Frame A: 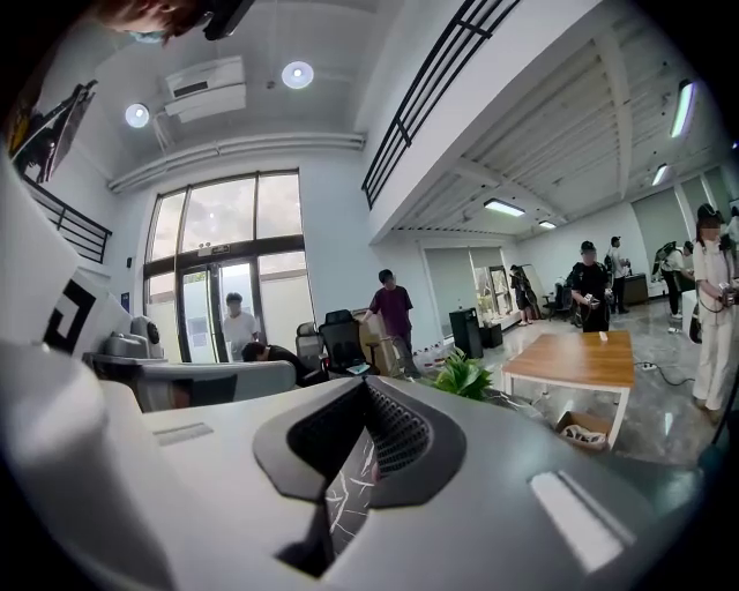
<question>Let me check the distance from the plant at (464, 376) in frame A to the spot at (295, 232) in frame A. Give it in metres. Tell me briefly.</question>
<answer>It comes to 3.41 meters.</answer>
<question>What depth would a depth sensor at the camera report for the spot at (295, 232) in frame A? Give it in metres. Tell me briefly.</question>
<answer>Its depth is about 3.06 meters.</answer>
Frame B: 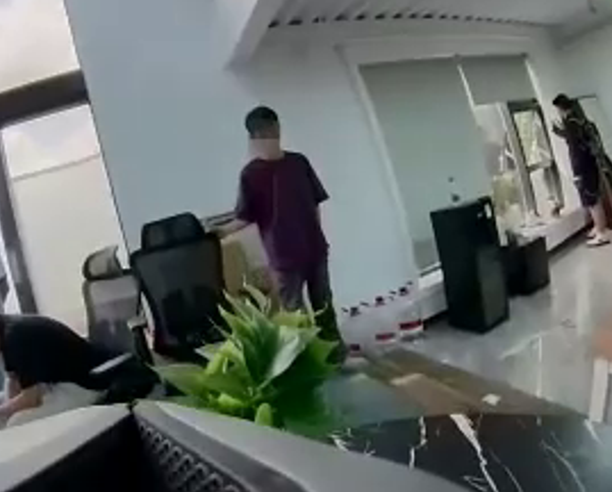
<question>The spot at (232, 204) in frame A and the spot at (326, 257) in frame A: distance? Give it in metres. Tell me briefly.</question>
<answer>That's roughly 2.29 meters.</answer>
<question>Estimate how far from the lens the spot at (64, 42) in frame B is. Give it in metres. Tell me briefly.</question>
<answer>Looks like 2.21 meters.</answer>
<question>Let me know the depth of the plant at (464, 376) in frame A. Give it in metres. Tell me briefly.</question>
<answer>Roughly 0.43 meters from the viewpoint.</answer>
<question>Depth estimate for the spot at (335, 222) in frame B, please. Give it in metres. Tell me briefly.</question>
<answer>It's roughly 3.02 meters from the lens.</answer>
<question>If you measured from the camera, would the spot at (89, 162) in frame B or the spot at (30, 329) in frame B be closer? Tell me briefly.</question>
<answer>The spot at (30, 329) in frame B, by the look of it.</answer>
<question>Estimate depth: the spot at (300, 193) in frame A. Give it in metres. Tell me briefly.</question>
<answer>That's 2.96 meters.</answer>
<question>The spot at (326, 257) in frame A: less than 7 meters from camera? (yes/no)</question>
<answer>Yes.</answer>
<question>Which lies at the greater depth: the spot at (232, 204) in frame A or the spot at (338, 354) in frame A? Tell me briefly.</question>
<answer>The spot at (232, 204) in frame A, it's more distant.</answer>
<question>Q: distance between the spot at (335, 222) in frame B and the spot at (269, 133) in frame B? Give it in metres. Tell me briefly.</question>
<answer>Roughly 1.12 meters in a straight line.</answer>
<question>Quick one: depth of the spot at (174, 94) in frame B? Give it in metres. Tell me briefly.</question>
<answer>Approximately 2.45 meters.</answer>
